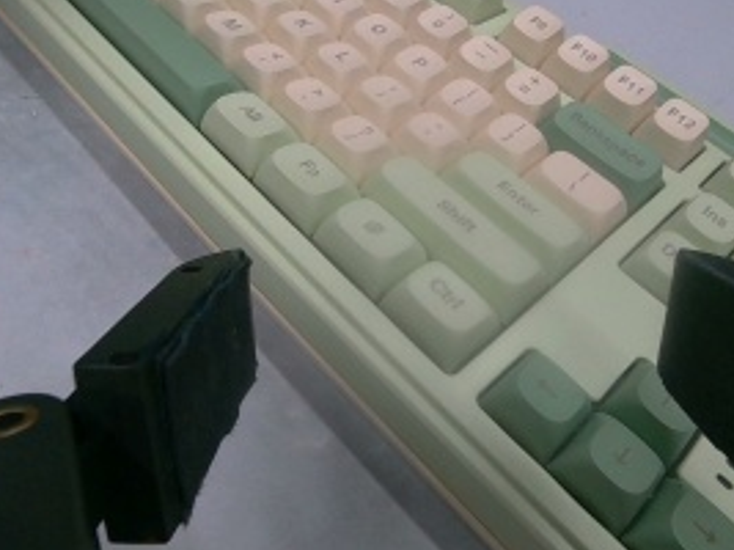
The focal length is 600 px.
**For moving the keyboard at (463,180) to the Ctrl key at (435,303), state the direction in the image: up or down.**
Down.

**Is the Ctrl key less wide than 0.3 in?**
No.

